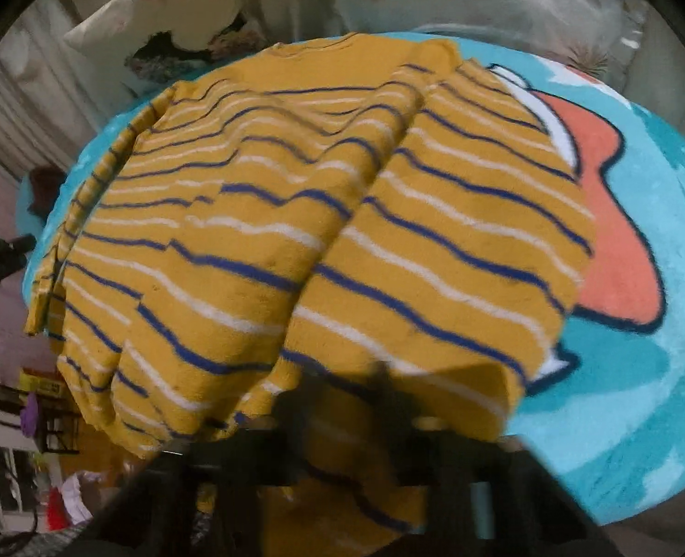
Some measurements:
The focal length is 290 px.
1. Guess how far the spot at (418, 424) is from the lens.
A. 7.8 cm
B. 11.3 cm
A. 7.8 cm
